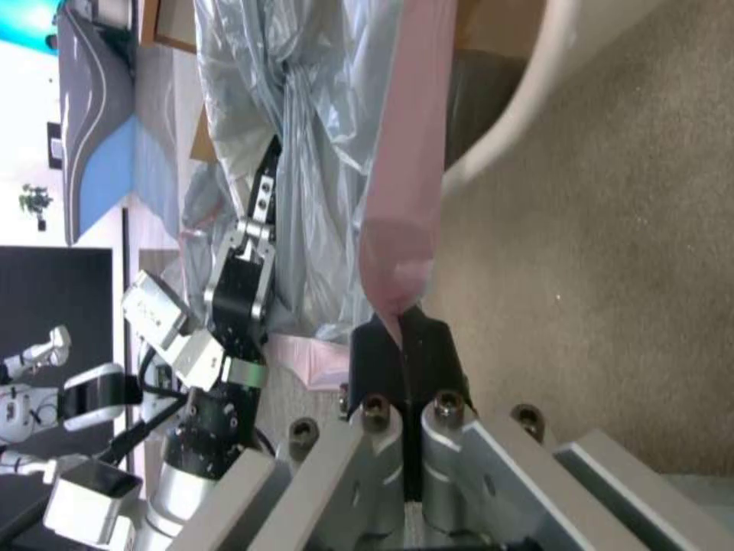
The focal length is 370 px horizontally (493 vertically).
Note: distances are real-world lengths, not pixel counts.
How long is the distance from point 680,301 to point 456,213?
31.3cm

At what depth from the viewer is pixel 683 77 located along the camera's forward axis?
0.36 meters

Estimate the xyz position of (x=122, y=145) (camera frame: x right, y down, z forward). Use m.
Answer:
(-3.341, -1.367, 5.074)

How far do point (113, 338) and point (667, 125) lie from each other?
6539 millimetres

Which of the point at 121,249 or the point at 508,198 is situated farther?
the point at 121,249

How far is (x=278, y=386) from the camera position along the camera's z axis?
3.782 ft

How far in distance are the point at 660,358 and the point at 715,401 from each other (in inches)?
1.83

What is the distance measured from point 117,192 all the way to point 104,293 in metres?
1.16

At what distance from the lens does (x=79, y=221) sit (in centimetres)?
511.7

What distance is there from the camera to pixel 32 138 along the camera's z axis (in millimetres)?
4672

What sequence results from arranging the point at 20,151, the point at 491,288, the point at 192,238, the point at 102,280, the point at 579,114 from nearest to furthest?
the point at 579,114, the point at 491,288, the point at 192,238, the point at 20,151, the point at 102,280

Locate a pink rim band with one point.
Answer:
(404, 170)

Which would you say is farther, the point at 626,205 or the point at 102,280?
the point at 102,280

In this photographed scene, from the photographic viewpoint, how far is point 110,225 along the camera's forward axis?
5.68m

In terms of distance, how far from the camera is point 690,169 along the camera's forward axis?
0.35m

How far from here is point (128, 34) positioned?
16.231 feet

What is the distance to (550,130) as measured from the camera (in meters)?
0.48

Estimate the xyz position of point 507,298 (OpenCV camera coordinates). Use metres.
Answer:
(0.193, 0.020, 0.517)
